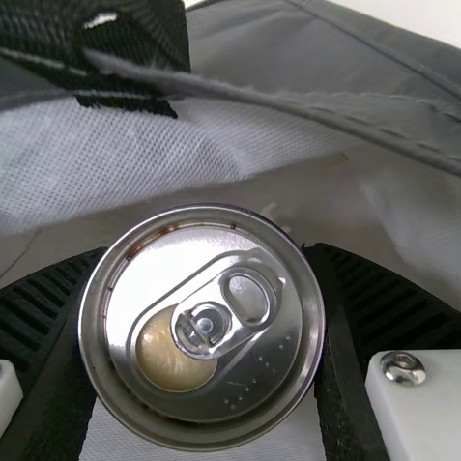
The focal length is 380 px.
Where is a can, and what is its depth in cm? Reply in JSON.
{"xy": [220, 387], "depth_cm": 8.3}
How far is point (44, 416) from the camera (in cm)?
6.6
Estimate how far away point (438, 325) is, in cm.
8.0
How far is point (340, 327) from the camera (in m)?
0.081
